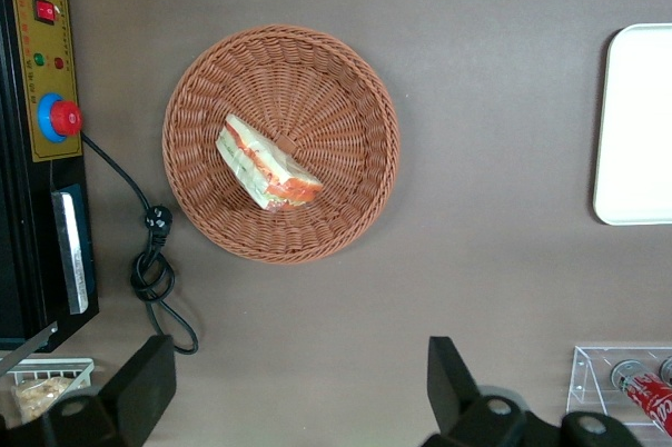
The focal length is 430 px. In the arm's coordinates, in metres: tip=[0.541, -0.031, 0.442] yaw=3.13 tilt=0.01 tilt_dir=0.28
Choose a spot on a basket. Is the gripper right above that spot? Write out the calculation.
Basket: pixel (293, 81)
Going straight down, the gripper lands at: (328, 190)
Offset right in the picture ~ -0.044 m
Offset up in the picture ~ 0.143 m
Picture right, in the arm's axes = (cos(yaw), sin(yaw)) = (cos(3.13), sin(3.13)) = (-1.000, 0.012)
Picture up, in the arm's axes = (-sin(yaw), cos(yaw)) = (-0.012, -1.000)
Move = offset right * picture right + offset up * picture up = -0.044 * (-1.000, 0.012) + 0.143 * (-0.012, -1.000) = (0.042, -0.144) m
New position = tip + move = (0.541, -0.031) + (0.042, -0.144) = (0.583, -0.175) m
Length of the move = sqrt(0.042**2 + (-0.144)**2) = 0.150 m
Lined up (within 0.02 m)? 0.150 >= 0.02, so no
